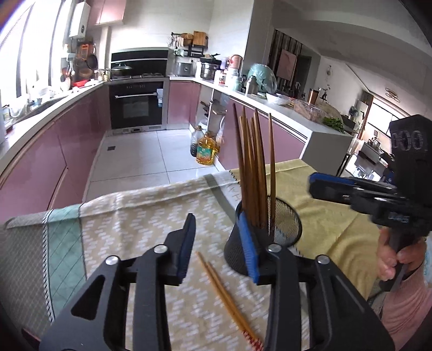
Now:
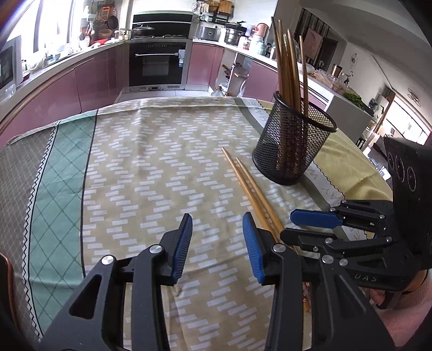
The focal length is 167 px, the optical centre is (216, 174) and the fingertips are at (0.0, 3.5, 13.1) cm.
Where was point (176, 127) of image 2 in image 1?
[153, 230]
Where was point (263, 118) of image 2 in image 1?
[236, 196]
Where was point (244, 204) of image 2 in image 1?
[217, 303]
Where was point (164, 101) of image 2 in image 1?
[138, 197]
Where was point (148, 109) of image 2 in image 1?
[124, 209]
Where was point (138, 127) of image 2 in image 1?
[119, 234]
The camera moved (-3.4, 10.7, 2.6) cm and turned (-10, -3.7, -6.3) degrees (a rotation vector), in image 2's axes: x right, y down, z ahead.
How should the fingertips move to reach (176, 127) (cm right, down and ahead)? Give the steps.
Match in image 1: (153, 230)
Lens distortion: too large to triangulate
Estimated depth ≈ 24.3 cm
Right of the camera ≈ -6.2 cm
Down from the camera ≈ -7.2 cm
Offset = (right, down, depth) - fingertips = (-6.2, -7.2, 24.3) - (0.0, 3.5, 13.1) = (-6.2, -10.7, 11.2) cm
If I closed now, would that point be between the fingertips? no
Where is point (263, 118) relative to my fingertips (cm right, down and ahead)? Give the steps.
Match in image 1: (236, 196)
Lens distortion: too large to triangulate
Estimated depth ≈ 32.0 cm
Right of the camera ≈ 9.6 cm
Down from the camera ≈ -11.7 cm
Offset = (right, down, depth) - fingertips = (9.6, -11.7, 32.0) - (0.0, 3.5, 13.1) = (9.6, -15.2, 18.9) cm
If I closed now, would that point be between the fingertips? no
